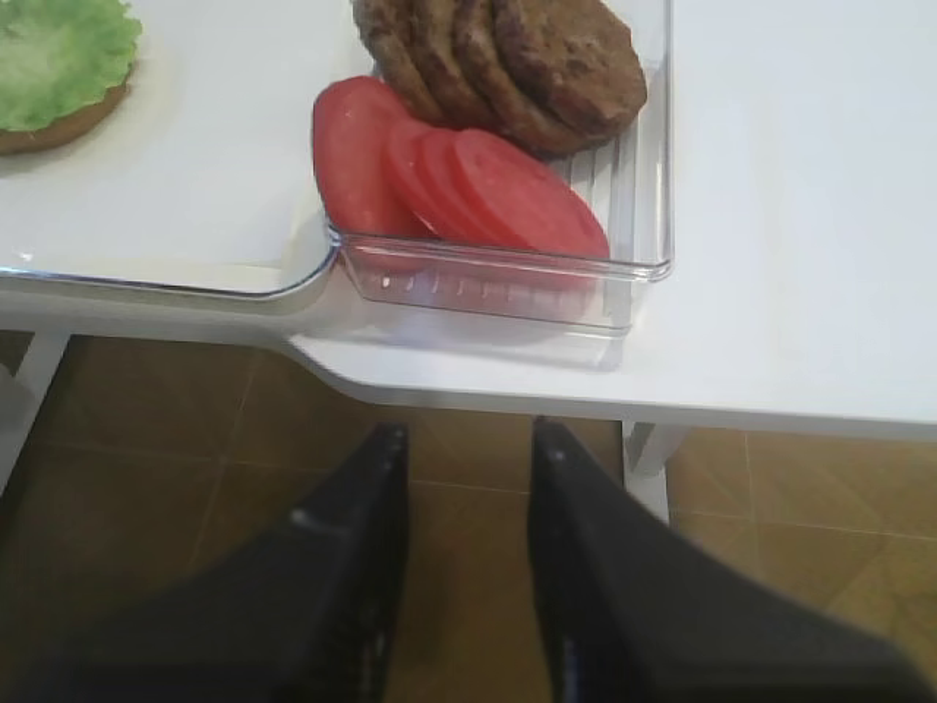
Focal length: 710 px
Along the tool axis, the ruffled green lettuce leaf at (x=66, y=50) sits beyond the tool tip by 12 in.
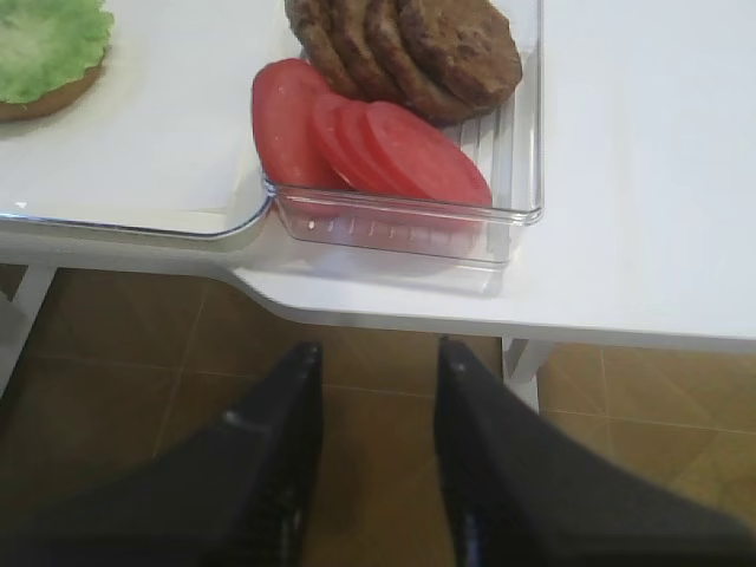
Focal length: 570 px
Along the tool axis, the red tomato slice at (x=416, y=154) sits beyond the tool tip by 7 in.
